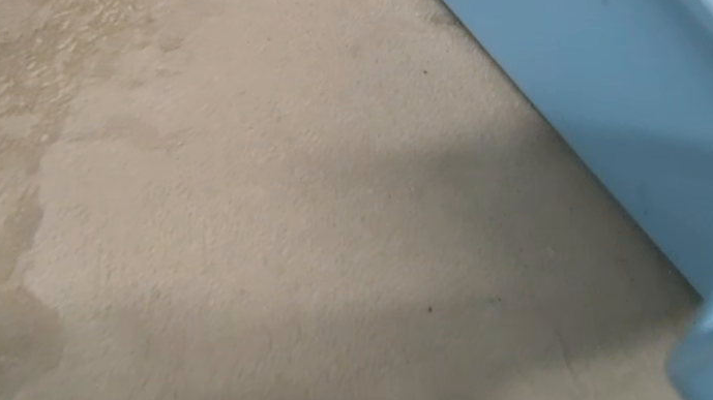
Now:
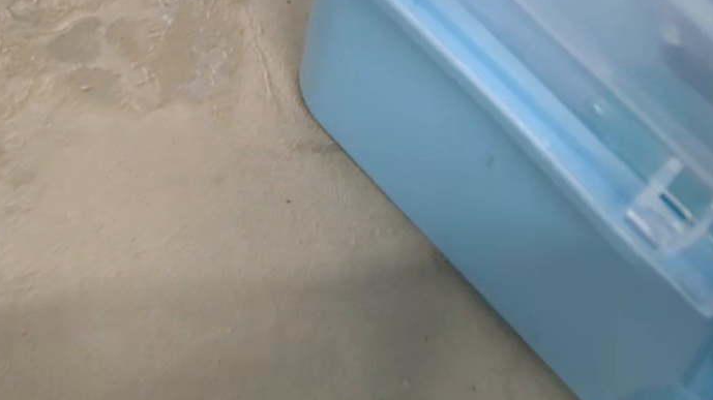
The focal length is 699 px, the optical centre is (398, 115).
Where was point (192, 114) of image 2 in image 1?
out of view
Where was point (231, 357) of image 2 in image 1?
[373, 215]
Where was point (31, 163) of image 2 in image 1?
[178, 31]
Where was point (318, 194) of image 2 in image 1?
[454, 66]
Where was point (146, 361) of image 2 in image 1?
[292, 215]
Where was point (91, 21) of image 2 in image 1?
out of view
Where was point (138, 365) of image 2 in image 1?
[284, 218]
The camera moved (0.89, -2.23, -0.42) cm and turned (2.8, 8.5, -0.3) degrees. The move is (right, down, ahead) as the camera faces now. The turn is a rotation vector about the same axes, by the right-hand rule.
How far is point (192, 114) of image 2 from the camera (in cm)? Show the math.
In image 1: out of view, so can't triangulate
Depth by eye ≈ 18.4 cm
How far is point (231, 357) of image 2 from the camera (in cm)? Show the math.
In image 1: (373, 215)
Lens distortion: small, but non-square pixels can throw off triangulation
Depth by eye ≈ 15.7 cm
